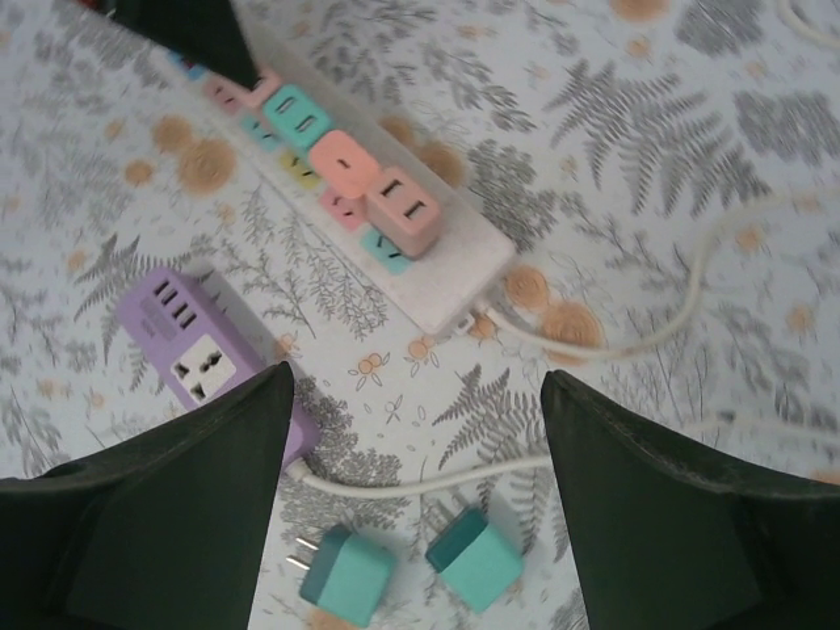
Operator: Which has less clearance from the photo's bottom edge, the teal plug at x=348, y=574 or the white power strip?
Robot: The teal plug.
Operator: To make more packing room between the gripper and the teal plug, which direction should the teal plug be pushed, as seen from the camera, left or right?
Robot: Left.
Operator: With the picture turned half a revolution, where would the teal plug lie relative to the gripper, right or left?
Robot: Right.
